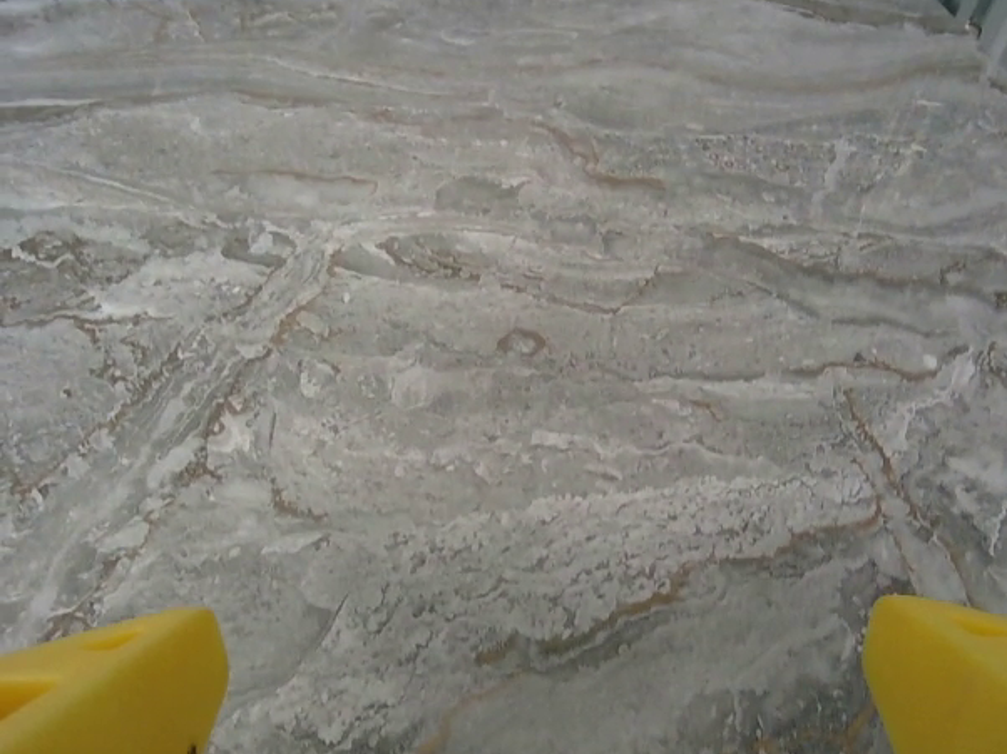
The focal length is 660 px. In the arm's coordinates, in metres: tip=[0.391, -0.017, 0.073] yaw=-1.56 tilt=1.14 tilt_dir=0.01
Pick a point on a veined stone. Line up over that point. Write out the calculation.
Veined stone: at (536, 353)
Where the gripper would land: (545, 727)
Error right in the image ≈ -0.001 m
Error up in the image ≈ 0.103 m
Image right, in the arm's axes = (cos(yaw), sin(yaw)) = (cos(-1.56), sin(-1.56)) = (0.011, -1.000)
Image up, in the arm's axes = (-sin(yaw), cos(yaw)) = (1.000, 0.011)
Move = error right × image right + error up × image up = -0.001 × (0.011, -1.000) + 0.103 × (1.000, 0.011) = (0.103, 0.002) m
New position = tip + move = (0.391, -0.017) + (0.103, 0.002) = (0.494, -0.015) m
Distance to move = √(0.103² + 0.002²) = 0.103 m
Lined up to begin with (within 0.02 m)? 0.103 ≥ 0.02, so no
